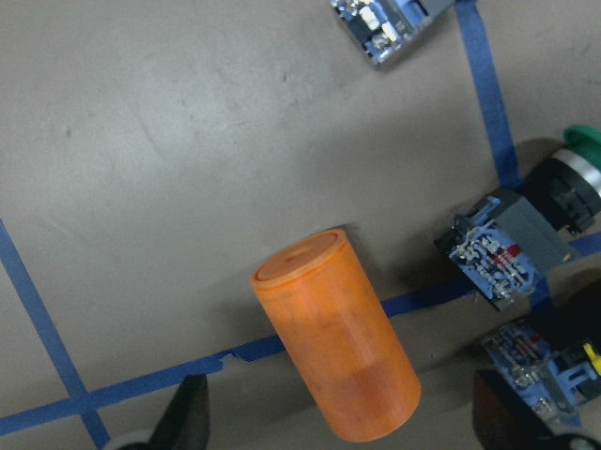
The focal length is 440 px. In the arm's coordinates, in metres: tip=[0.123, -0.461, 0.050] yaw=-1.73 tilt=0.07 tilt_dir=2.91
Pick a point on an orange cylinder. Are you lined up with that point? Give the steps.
Orange cylinder: pixel (315, 294)
Spot straight below the gripper: (334, 365)
Gap right in the image: about -0.007 m
Gap up in the image: about 0.029 m
Image right, in the arm's axes = (cos(yaw), sin(yaw)) = (cos(-1.73), sin(-1.73)) = (-0.159, -0.987)
Image up, in the arm's axes = (-sin(yaw), cos(yaw)) = (0.987, -0.159)
Move = gap right * image right + gap up * image up = -0.007 * (-0.159, -0.987) + 0.029 * (0.987, -0.159) = (0.030, 0.002) m
Target = tip + move = (0.123, -0.461) + (0.030, 0.002) = (0.153, -0.459) m
Length of the move = sqrt(0.030^2 + 0.002^2) = 0.030 m
Lined up (within 0.02 m)? 0.030 >= 0.02, so no
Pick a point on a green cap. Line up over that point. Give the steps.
Green cap: pixel (583, 138)
Spot straight below the gripper: (334, 365)
Gap right in the image: about 0.103 m
Gap up in the image: about 0.086 m
Image right, in the arm's axes = (cos(yaw), sin(yaw)) = (cos(-1.73), sin(-1.73)) = (-0.159, -0.987)
Image up, in the arm's axes = (-sin(yaw), cos(yaw)) = (0.987, -0.159)
Move = gap right * image right + gap up * image up = 0.103 * (-0.159, -0.987) + 0.086 * (0.987, -0.159) = (0.069, -0.115) m
Target = tip + move = (0.123, -0.461) + (0.069, -0.115) = (0.192, -0.576) m
Length of the move = sqrt(0.069^2 + (-0.115)^2) = 0.134 m
Lined up to begin with (within 0.02 m)? 0.134 >= 0.02, so no
